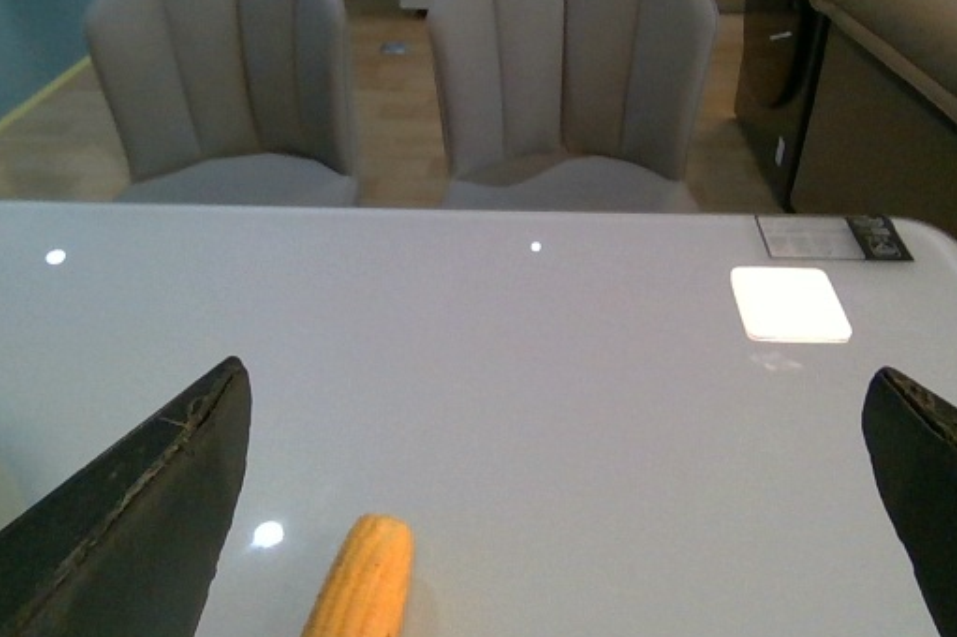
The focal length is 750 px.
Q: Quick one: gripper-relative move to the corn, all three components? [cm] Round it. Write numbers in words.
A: left by eight centimetres, down by twenty-eight centimetres, forward by fourteen centimetres
